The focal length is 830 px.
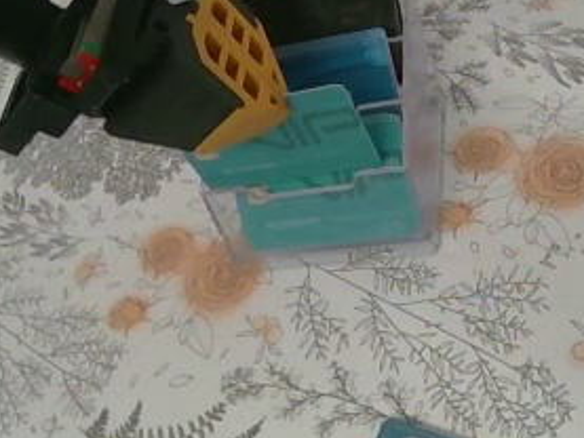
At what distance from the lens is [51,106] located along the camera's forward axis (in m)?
0.283

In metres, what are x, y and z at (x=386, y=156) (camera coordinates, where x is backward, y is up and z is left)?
(-0.371, 0.028, -0.043)

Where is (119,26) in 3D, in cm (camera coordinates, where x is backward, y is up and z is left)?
(-27.4, 6.3, 5.6)

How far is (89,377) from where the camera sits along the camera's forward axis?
427 millimetres

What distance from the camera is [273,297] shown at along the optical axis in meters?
0.406

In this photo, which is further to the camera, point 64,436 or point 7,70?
point 7,70

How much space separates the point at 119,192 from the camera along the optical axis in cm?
49.0

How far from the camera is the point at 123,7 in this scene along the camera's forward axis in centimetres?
27.5

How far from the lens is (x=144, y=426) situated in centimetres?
39.8

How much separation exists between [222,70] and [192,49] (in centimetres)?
1.6

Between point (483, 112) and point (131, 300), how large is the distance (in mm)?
206

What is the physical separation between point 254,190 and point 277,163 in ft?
0.074

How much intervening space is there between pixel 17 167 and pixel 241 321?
0.218m

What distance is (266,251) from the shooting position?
412 millimetres

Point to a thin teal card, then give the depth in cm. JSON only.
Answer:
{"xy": [315, 140], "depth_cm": 36.4}

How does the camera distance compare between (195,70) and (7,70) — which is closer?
(195,70)

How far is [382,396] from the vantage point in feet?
1.164

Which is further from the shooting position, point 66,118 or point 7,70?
point 7,70
